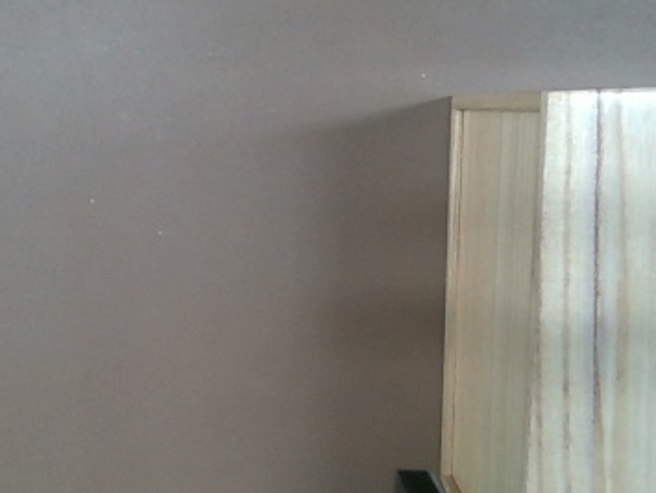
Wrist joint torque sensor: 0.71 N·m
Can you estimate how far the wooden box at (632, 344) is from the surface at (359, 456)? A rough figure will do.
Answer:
307 mm
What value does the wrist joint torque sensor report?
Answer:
The wrist joint torque sensor reports 0.71 N·m.
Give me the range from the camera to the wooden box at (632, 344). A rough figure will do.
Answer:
437 mm
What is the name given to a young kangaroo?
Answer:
A young kangaroo is called a joey.
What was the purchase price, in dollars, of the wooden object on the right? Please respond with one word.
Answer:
Unknown
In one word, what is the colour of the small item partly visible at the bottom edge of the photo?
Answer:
Black
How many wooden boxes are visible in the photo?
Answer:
There is one wooden box visible.
